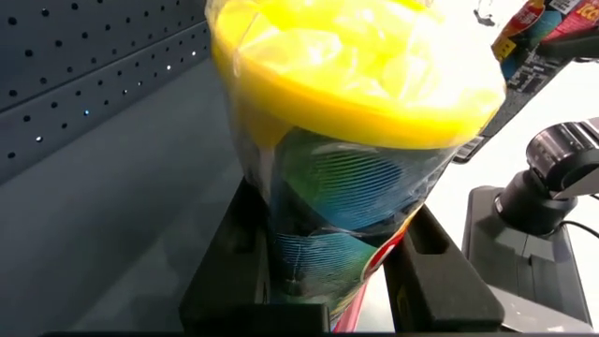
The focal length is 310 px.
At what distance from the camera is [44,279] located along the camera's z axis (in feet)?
0.696

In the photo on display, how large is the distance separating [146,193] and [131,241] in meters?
0.050

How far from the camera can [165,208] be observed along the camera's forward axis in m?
0.266

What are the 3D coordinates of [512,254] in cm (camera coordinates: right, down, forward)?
(32.5, 12.2, 46.6)

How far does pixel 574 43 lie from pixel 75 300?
43.1 centimetres

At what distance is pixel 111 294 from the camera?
21.2cm

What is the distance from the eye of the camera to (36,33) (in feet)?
0.818

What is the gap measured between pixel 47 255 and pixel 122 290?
0.065 meters

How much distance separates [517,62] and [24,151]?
0.452 metres

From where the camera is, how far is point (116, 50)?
31.7 cm

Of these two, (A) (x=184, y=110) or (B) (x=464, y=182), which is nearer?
(A) (x=184, y=110)

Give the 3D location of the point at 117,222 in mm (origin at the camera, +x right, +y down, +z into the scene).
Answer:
(-150, 39, 250)

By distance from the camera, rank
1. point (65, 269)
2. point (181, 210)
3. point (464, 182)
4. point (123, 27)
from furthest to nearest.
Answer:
1. point (464, 182)
2. point (123, 27)
3. point (181, 210)
4. point (65, 269)

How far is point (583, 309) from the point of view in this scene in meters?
0.414

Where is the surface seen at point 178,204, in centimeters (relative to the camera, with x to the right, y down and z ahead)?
(-10.8, 2.7, 27.1)

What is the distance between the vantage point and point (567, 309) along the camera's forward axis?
0.412 metres

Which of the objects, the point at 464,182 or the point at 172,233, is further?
the point at 464,182

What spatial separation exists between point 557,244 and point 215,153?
528mm

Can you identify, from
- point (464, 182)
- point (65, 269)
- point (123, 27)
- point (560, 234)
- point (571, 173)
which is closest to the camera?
point (65, 269)

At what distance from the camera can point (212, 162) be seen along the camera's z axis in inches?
12.31

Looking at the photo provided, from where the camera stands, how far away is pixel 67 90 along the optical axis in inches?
11.31

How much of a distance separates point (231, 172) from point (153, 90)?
0.574 ft

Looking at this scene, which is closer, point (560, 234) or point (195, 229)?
point (195, 229)
